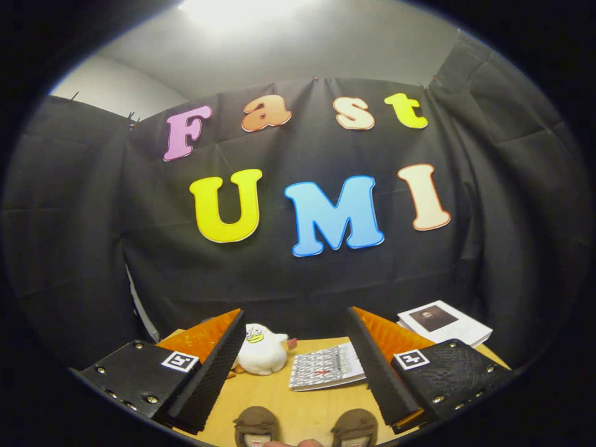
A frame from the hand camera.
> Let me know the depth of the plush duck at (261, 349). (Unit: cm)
43.9
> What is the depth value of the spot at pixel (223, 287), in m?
0.770
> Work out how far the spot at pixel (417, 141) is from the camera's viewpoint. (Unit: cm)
73.1
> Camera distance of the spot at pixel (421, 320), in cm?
41.8
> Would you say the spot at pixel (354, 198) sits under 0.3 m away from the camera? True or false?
False
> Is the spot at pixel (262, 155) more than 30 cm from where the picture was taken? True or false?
True
